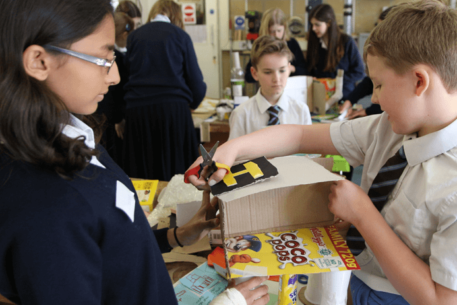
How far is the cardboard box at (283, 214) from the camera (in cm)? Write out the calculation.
Opposite edges: (225, 264), (358, 264)
Real size ≈ 29.9 cm
Size in the image = 358 - 225 = 133 px
Focal length ≈ 360 px
Distance from the camera = focal length · real size / size in the image = 360 · 29.9 / 133 = 80.9 cm
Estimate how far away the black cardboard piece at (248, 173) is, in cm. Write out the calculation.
Opposite edges: (210, 188), (276, 167)
Real size ≈ 15.2 cm
Size in the image = √((276 - 210)² + (188 - 167)²) = 69 px
Distance from the camera = focal length · real size / size in the image = 360 · 15.2 / 69 = 79.3 cm
